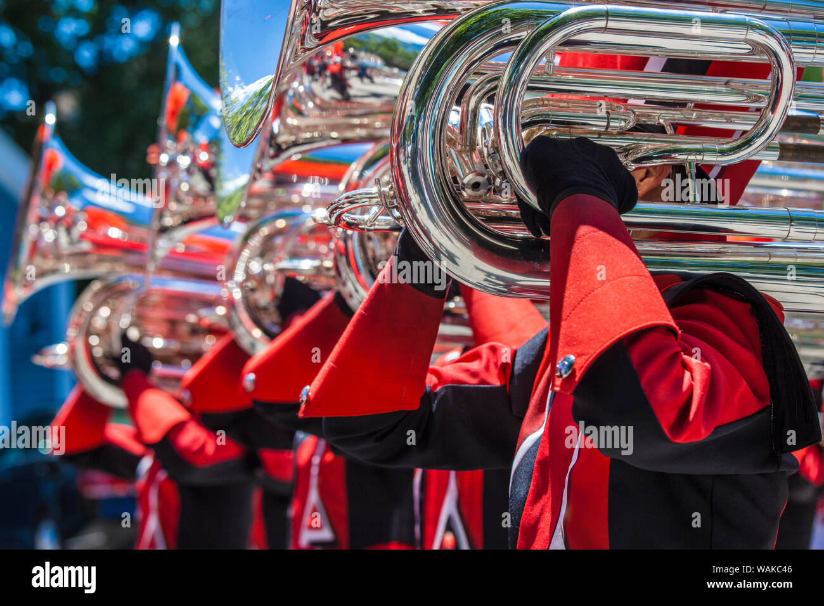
Estimate how far from the lens the black glove at (572, 177) is. Tell me briefly.
Approximately 1.16 meters.
Estimate how far from the lens the red sleeve at (653, 338) is. Tell me briefly.
Approximately 1.08 meters.
Estimate how far from the lens the spot at pixel (686, 199) is. Tell me briefly.
Approximately 1.31 meters.
Estimate how far from the lens the spot at pixel (707, 240) is. Tell me briefly.
Approximately 1.28 meters.
Estimate how far from the lens the spot at pixel (357, 280) is. Tell me briefly.
Approximately 1.56 meters.
Estimate how far from the lens the spot at pixel (614, 419) is. Tell me briefly.
Approximately 1.09 meters.
Length of the straight line joining the black glove at (572, 177) and the red sleeve at (653, 338)? Tell me briefly.
~0.18 meters
